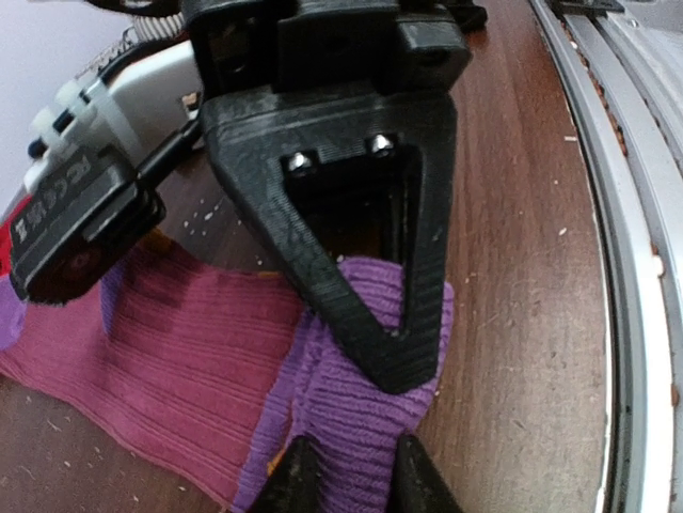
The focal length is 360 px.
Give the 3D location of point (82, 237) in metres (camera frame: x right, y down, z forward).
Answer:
(-0.072, -0.008, 0.078)

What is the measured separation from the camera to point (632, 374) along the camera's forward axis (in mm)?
88

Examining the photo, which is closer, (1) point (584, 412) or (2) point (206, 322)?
(1) point (584, 412)

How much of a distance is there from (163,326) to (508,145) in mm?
176

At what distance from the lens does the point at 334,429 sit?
83 mm

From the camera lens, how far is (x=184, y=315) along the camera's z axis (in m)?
0.14

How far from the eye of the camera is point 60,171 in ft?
0.24

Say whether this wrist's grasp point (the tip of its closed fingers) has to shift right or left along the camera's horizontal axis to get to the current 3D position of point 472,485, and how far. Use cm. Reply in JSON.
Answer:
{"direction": "right", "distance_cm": 3.4}

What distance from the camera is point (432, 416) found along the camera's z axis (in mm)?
101

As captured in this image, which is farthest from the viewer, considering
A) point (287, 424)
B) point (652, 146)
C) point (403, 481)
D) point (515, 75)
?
point (515, 75)

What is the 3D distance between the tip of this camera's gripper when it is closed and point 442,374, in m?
0.04

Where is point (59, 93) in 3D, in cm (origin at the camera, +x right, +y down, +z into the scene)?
(-8.2, -4.8, 7.0)

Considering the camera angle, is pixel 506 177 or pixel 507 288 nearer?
pixel 507 288

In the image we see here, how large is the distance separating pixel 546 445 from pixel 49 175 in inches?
6.30

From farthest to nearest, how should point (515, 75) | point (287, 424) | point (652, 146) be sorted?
point (515, 75) → point (652, 146) → point (287, 424)

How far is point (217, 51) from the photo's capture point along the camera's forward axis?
0.06 meters

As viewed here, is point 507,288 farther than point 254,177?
Yes

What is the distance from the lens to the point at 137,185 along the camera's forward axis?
0.276 feet

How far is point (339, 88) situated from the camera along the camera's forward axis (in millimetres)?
79

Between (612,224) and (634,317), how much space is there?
41mm

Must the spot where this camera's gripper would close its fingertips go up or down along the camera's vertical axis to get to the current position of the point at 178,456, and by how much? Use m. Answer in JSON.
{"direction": "down", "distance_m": 0.018}

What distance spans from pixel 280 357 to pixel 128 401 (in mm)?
75

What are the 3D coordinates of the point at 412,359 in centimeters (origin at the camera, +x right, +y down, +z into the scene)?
(1.6, 2.4, 8.8)

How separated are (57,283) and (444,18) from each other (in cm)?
12.8

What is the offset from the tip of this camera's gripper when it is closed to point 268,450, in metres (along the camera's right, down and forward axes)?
(-0.028, 0.007, 0.010)

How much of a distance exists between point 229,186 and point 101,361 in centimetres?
13.1

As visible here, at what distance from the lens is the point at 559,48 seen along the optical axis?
0.18 m
